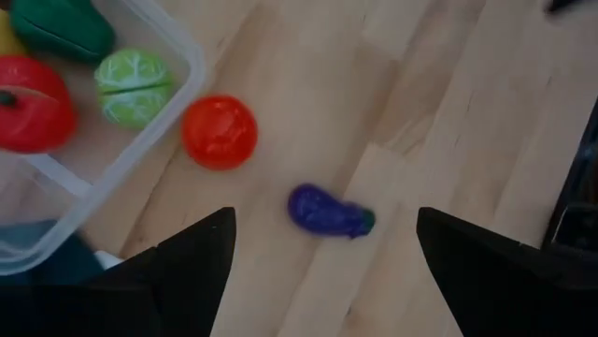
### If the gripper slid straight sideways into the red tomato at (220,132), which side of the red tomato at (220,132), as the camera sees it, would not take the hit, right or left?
left

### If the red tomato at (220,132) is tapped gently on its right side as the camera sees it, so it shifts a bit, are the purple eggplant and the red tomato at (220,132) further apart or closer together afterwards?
further apart

